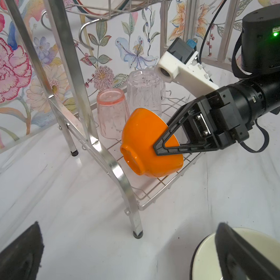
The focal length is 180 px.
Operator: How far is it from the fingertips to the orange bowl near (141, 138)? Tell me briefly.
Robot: It measures 16.7cm.
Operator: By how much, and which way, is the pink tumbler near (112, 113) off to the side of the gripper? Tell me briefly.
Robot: Should be 2.7cm to the left.
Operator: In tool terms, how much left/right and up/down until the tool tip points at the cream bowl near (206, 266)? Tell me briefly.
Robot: Just 9.8cm to the right and 14.8cm down.
